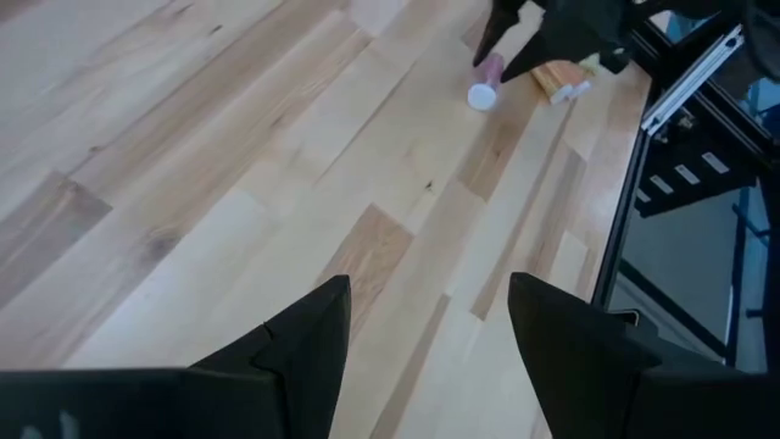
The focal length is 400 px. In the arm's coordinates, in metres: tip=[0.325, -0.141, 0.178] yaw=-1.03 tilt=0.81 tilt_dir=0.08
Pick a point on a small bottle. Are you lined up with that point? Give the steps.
Small bottle: at (483, 92)
Where the gripper would land if lowered straight down: (292, 338)
Gap right in the picture: about 0.163 m
Gap up in the picture: about 0.243 m
Picture right, in the arm's axes = (cos(yaw), sin(yaw)) = (cos(-1.03), sin(-1.03)) = (0.515, -0.857)
Picture up, in the arm's axes = (-sin(yaw), cos(yaw)) = (0.857, 0.515)
Move = gap right * picture right + gap up * picture up = 0.163 * (0.515, -0.857) + 0.243 * (0.857, 0.515) = (0.292, -0.015) m
New position = tip + move = (0.325, -0.141) + (0.292, -0.015) = (0.617, -0.156) m
Length of the move = sqrt(0.292^2 + (-0.015)^2) = 0.292 m
Lined up (within 0.02 m)? 0.292 >= 0.02, so no
